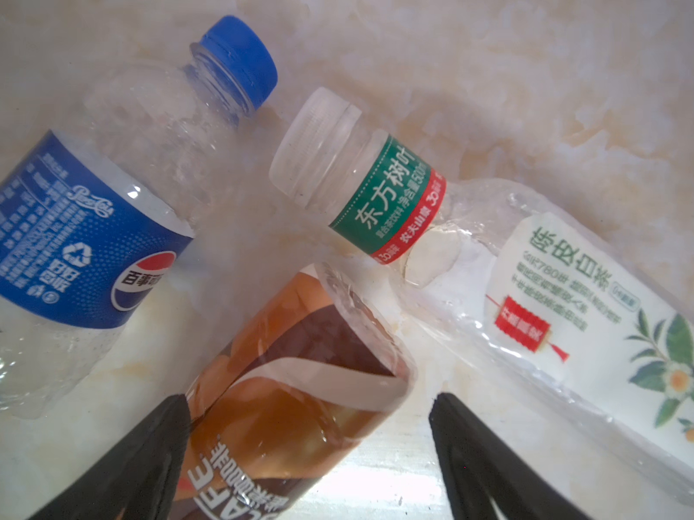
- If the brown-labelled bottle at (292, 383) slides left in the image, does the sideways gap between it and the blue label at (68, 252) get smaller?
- yes
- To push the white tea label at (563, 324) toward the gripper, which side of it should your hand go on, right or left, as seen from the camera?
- right
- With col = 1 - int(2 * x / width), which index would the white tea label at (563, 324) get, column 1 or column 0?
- column 0
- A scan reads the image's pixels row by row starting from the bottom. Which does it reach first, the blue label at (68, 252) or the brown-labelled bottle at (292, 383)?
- the brown-labelled bottle
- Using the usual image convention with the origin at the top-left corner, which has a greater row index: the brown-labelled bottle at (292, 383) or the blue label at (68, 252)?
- the brown-labelled bottle
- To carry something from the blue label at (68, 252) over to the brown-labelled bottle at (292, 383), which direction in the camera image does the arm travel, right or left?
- right
